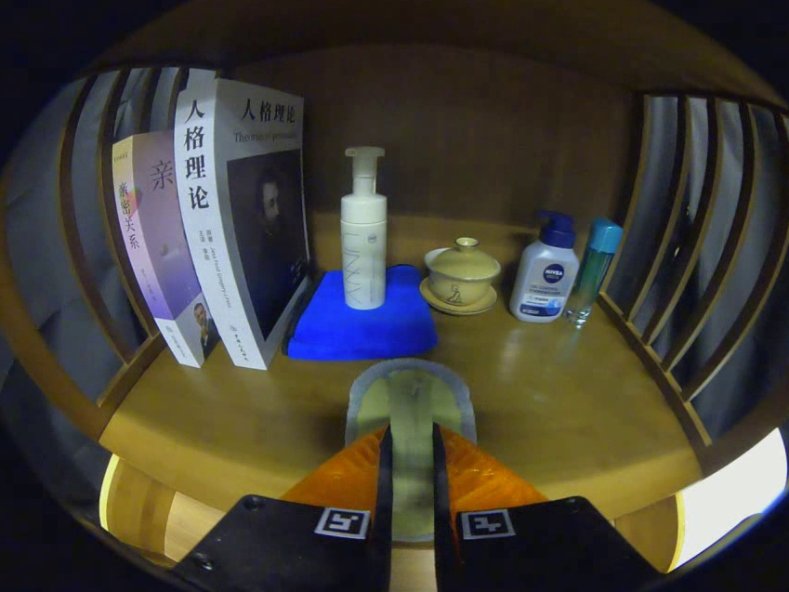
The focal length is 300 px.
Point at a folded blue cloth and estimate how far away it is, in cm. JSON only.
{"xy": [362, 332], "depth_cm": 26.2}
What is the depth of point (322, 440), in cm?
18.7
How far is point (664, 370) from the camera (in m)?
0.234
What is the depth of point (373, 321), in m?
0.274
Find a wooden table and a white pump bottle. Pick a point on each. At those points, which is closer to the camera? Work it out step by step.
Wooden table: pixel (562, 410), depth ~ 22.2 cm
White pump bottle: pixel (362, 233), depth ~ 25.4 cm
Depths: 22.2 < 25.4
Closer: wooden table
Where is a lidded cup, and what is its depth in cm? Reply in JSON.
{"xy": [461, 275], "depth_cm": 28.8}
